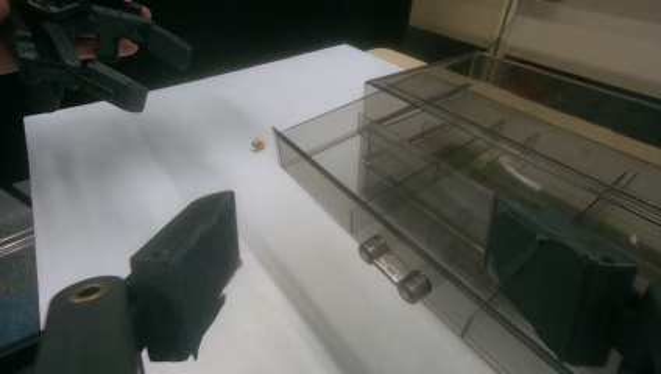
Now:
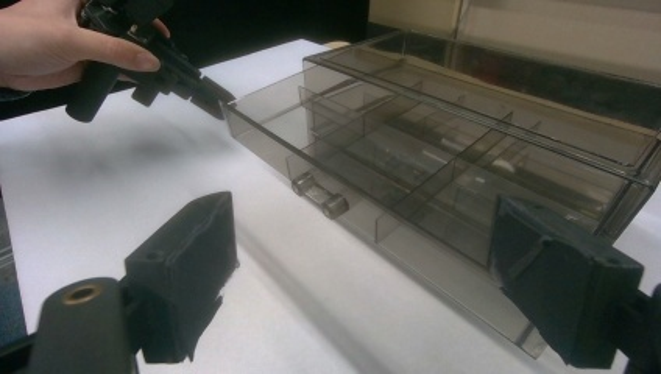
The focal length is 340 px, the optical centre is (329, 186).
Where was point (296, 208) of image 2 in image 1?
[342, 246]
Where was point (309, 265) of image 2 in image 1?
[357, 323]
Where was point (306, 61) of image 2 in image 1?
[369, 85]
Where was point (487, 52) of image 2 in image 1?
[576, 87]
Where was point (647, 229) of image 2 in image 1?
out of view
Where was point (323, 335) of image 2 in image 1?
out of view
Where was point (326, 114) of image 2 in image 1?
[385, 145]
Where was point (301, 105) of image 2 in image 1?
[358, 133]
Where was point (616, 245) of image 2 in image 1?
out of view
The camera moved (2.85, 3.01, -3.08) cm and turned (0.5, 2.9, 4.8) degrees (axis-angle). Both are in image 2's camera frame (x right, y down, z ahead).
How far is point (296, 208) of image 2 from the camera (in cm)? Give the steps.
Same point in image 1: (342, 246)
Lens distortion: small
Without the rotation = (342, 246) rotated by (-0.5, -2.9, -4.8) degrees = (330, 248)
Parallax in y = 248 - 208 = 40 px
Pixels from centre = 248 - 186 = 62 px
Depth = (focal length × move down - pixels from centre × move ahead) / parallax = (340 × 3.01 - 62 × (-3.08)) / 40 = (1023.4 - (-190.96)) / 40 = 1214.36 / 40 = 30.4 cm
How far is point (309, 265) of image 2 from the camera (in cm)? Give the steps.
Same point in image 1: (357, 323)
Lens distortion: small
Without the rotation = (357, 323) rotated by (-0.5, -2.9, -4.8) degrees = (351, 324)
Parallax in y = 324 - 265 = 59 px
Pixels from centre = 324 - 186 = 138 px
Depth = (focal length × move down - pixels from centre × move ahead) / parallax = (340 × 3.01 - 138 × (-3.08)) / 59 = (1023.4 - (-425.04)) / 59 = 1448.44 / 59 = 24.5 cm
